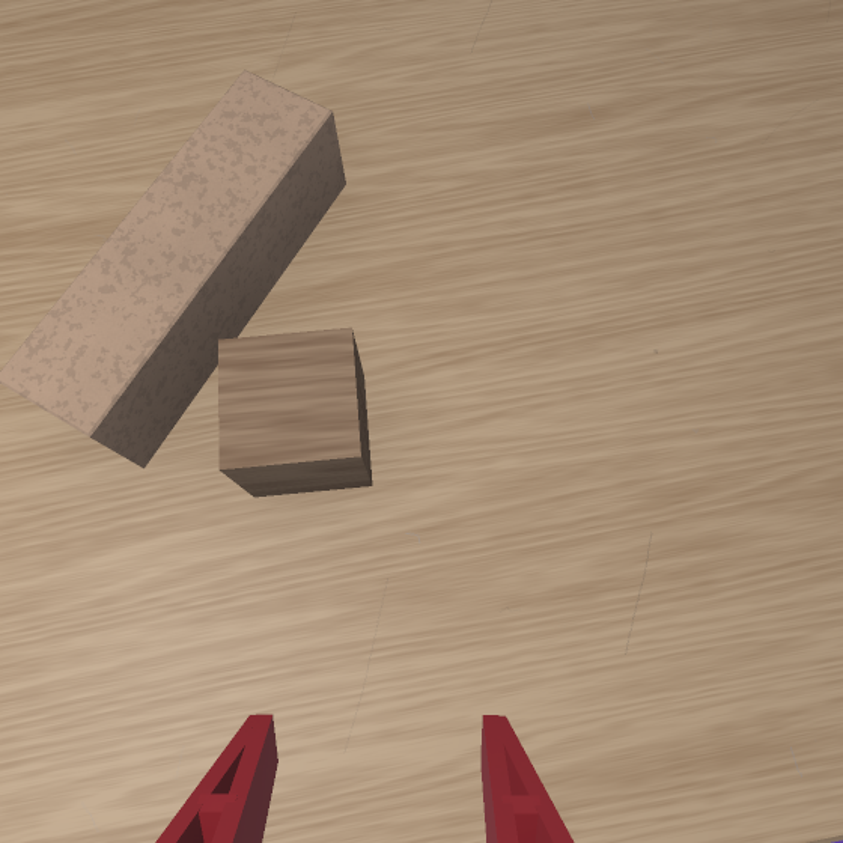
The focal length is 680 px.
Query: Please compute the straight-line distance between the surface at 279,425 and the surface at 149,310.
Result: 0.058 metres.
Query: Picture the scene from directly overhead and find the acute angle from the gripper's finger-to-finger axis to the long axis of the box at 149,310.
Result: 60°.
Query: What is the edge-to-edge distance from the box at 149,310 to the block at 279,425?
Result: 0.016 metres.
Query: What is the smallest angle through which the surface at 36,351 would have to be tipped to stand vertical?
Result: 90°.
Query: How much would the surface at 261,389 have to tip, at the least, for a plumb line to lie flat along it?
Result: 90°.
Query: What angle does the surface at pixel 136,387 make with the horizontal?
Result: 89°.
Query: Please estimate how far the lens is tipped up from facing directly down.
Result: 17°.
